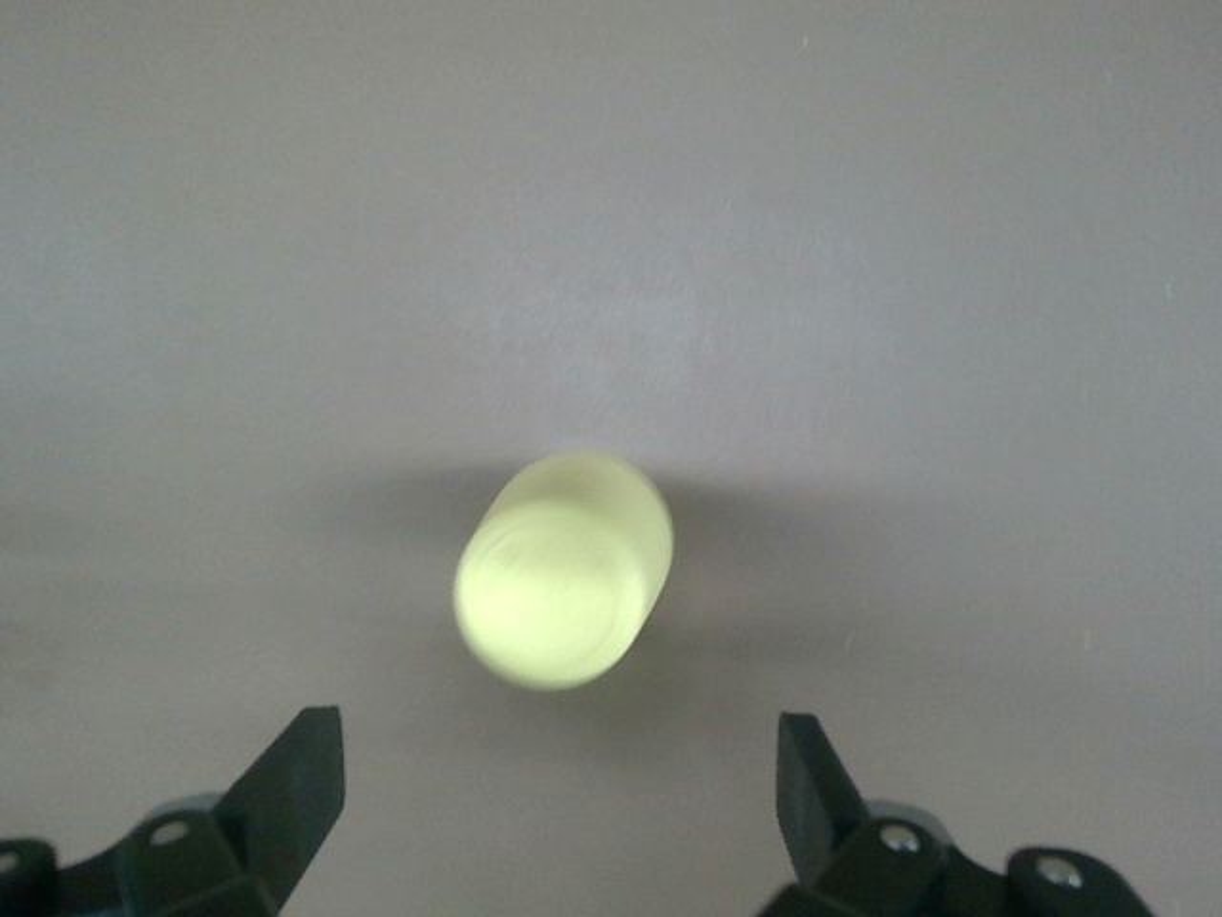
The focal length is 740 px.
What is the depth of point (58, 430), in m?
0.31
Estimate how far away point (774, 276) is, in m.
0.29
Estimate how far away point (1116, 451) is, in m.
0.29
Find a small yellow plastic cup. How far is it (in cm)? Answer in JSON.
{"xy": [566, 568], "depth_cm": 21.6}
